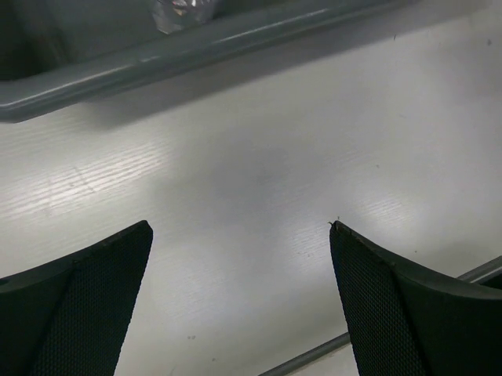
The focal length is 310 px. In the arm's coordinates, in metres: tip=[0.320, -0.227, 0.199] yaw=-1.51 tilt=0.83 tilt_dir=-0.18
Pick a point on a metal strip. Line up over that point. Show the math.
Metal strip: pixel (314, 356)
Going straight down, the gripper lands at: (202, 191)
Offset right in the picture ≈ 0.137 m
Offset up in the picture ≈ -0.209 m
Picture right, in the arm's axes = (cos(yaw), sin(yaw)) = (cos(-1.51), sin(-1.51)) = (0.061, -0.998)
Picture up, in the arm's axes = (-sin(yaw), cos(yaw)) = (0.998, 0.061)
Move = offset right × picture right + offset up × picture up = 0.137 × (0.061, -0.998) + (-0.209) × (0.998, 0.061) = (-0.200, -0.149) m
Goal = tip + move = (0.320, -0.227) + (-0.200, -0.149) = (0.120, -0.376) m
Distance to move = √((-0.200)² + (-0.149)²) = 0.249 m
Lined up to begin with (within 0.02 m)? 0.249 ≥ 0.02, so no
